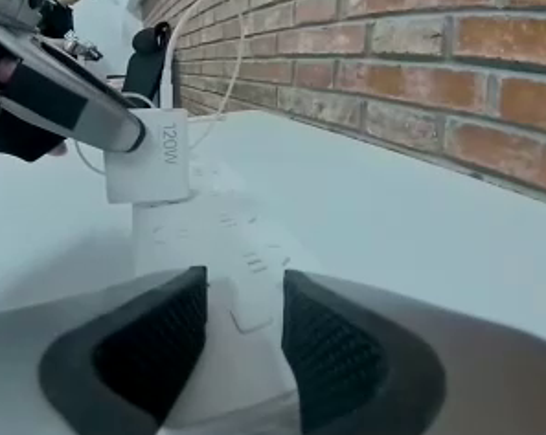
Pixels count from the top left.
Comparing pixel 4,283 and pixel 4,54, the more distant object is pixel 4,283.
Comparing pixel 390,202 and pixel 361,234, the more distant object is pixel 390,202.
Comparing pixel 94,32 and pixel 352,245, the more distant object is pixel 94,32.
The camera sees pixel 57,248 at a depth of 19cm.
